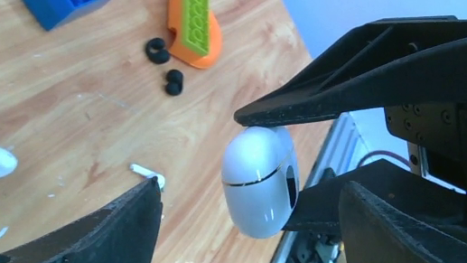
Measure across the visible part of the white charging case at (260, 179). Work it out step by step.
Actual size ≈ 4.4 cm
Edge pixels: (260, 127), (260, 238)
Size in the image = 238 - 127 = 111 px
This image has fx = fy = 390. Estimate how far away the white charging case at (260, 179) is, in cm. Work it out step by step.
Distance from the camera = focal length * actual size / size in the image = 390 * 4.4 / 111 = 15.5 cm
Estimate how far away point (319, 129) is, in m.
0.66
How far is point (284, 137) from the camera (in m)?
0.17
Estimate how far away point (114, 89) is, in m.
0.33
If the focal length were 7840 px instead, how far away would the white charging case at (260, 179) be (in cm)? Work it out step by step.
Distance from the camera = focal length * actual size / size in the image = 7840 * 4.4 / 111 = 310.8 cm
